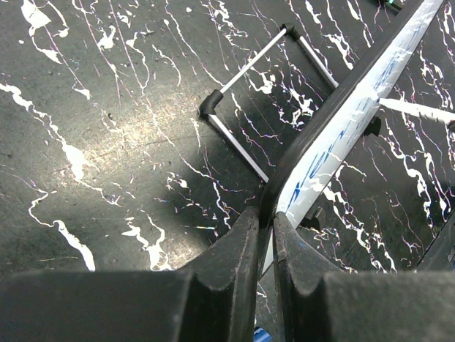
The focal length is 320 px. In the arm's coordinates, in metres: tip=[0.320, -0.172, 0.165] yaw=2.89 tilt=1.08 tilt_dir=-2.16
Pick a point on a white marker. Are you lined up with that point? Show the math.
White marker: at (423, 111)
Spot straight below the gripper: (175, 212)
Gap right in the picture ≈ 0.176 m
Gap up in the picture ≈ 0.088 m
Picture right, in the arm's axes = (cos(yaw), sin(yaw)) = (cos(2.89), sin(2.89)) = (-0.969, 0.249)
Picture up, in the arm's axes = (-sin(yaw), cos(yaw)) = (-0.249, -0.969)
Move = gap right * picture right + gap up * picture up = 0.176 * (-0.969, 0.249) + 0.088 * (-0.249, -0.969) = (-0.192, -0.041) m
Goal = tip + move = (0.320, -0.172) + (-0.192, -0.041) = (0.128, -0.213) m
Distance to move = sqrt((-0.192)^2 + (-0.041)^2) = 0.196 m
Lined up (within 0.02 m)? 0.196 >= 0.02, so no
